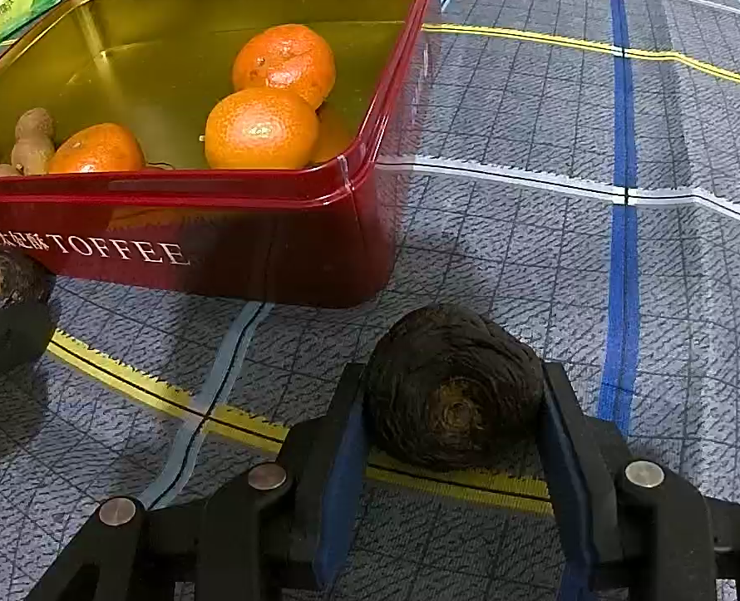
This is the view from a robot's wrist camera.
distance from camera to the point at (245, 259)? 13.8cm
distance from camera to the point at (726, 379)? 11.5cm
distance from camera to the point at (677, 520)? 6.1cm
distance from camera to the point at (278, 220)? 12.2cm
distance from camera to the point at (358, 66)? 22.3cm
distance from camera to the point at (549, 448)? 9.4cm
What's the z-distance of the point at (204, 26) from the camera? 26.2cm
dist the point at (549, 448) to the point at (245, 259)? 9.1cm
